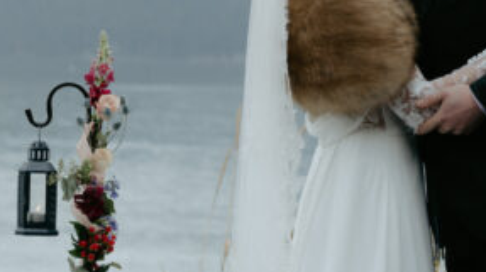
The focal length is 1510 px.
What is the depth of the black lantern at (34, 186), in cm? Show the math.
Endpoints: (37, 138), (36, 236)
Real size ≈ 32.1 cm
Size in pixels = √((37 − 36)² + (236 − 138)²) = 98 px
Distance = focal length × real size ÷ size in pixels = 1510 × 32.1 ÷ 98 = 494.6 cm
